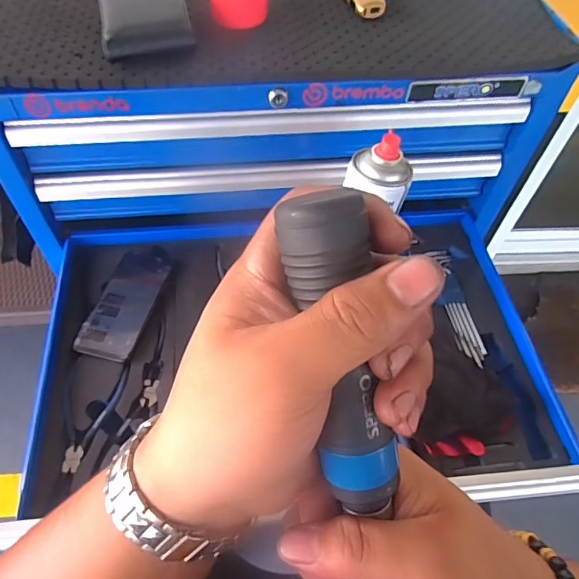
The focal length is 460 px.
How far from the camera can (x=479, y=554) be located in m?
0.175

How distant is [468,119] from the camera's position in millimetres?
597

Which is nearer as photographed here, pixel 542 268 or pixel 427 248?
pixel 427 248

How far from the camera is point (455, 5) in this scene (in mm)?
599

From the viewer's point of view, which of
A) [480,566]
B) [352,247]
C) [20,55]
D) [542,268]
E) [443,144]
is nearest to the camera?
[352,247]

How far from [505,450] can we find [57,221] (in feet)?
2.064

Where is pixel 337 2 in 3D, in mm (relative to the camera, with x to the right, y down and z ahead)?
(56, -345, 591)

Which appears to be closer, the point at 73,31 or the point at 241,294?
the point at 241,294

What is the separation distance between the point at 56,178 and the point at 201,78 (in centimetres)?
24.5

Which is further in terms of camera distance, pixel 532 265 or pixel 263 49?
pixel 532 265

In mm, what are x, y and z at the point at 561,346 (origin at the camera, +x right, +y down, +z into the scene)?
(848, 185, 1459)

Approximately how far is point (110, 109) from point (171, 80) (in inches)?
2.82

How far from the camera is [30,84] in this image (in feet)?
1.497

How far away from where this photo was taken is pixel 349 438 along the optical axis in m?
0.174

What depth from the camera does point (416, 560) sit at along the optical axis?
0.554 feet

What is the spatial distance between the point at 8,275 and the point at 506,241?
4.687ft

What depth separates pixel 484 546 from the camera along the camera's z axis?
0.587ft

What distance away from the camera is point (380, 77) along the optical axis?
51.6cm

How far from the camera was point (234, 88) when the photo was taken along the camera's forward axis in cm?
49.6

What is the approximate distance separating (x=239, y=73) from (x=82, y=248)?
0.319m

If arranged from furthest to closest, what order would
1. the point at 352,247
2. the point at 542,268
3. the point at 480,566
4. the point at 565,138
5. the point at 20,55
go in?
1. the point at 542,268
2. the point at 565,138
3. the point at 20,55
4. the point at 480,566
5. the point at 352,247

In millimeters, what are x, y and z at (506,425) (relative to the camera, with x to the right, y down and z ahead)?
(244, 155, 514)

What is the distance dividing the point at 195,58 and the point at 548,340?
1396 mm
